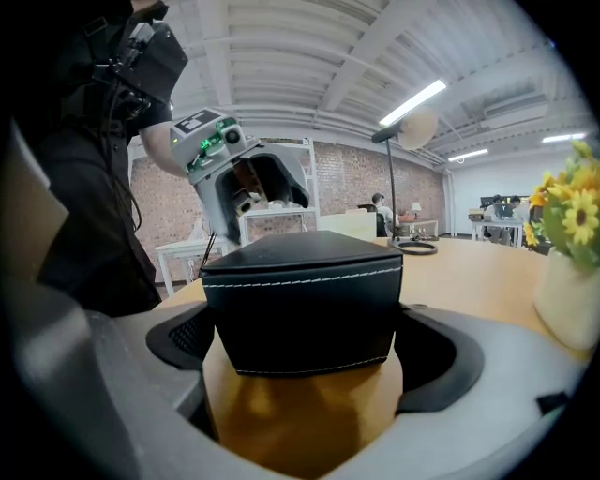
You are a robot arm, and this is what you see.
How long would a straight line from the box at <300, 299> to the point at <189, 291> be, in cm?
29.3 cm.
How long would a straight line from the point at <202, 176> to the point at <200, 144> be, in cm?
4.8 cm.
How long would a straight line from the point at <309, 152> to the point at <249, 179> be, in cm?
198.2 cm.
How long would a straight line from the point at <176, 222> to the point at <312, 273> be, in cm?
269.9 cm.
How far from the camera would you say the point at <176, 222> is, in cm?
185.1 cm.
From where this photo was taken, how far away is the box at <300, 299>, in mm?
65 mm.
